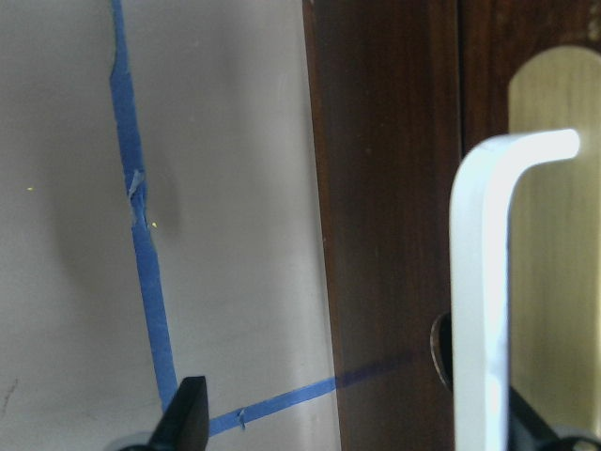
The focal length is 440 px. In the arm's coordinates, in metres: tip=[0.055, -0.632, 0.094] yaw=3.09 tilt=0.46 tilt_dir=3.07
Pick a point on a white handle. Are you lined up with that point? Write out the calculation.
White handle: at (479, 282)
Going straight down, the gripper lands at: (248, 310)
Offset right in the picture ≈ 0.013 m
Offset up in the picture ≈ 0.047 m
Picture right, in the arm's axes = (cos(yaw), sin(yaw)) = (cos(3.09), sin(3.09)) = (-0.999, 0.052)
Picture up, in the arm's axes = (-sin(yaw), cos(yaw)) = (-0.052, -0.999)
Move = offset right · picture right + offset up · picture up = 0.013 · (-0.999, 0.052) + 0.047 · (-0.052, -0.999) = (-0.015, -0.046) m
Goal = tip + move = (0.055, -0.632) + (-0.015, -0.046) = (0.040, -0.678) m
Distance to move = √((-0.015)² + (-0.046)²) = 0.048 m
Lined up (within 0.02 m)? 0.048 ≥ 0.02, so no
